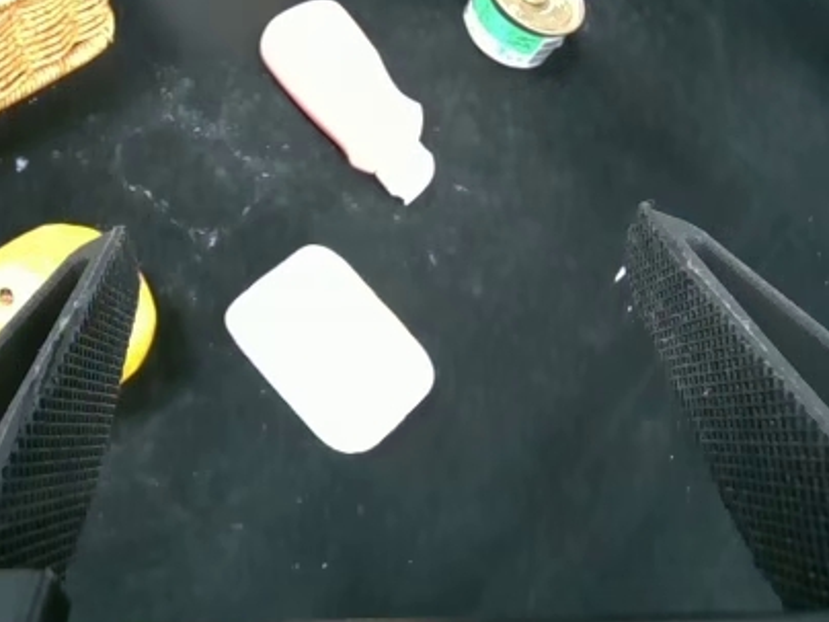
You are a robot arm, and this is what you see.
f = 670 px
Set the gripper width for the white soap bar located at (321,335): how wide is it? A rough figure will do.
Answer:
about 87 millimeters
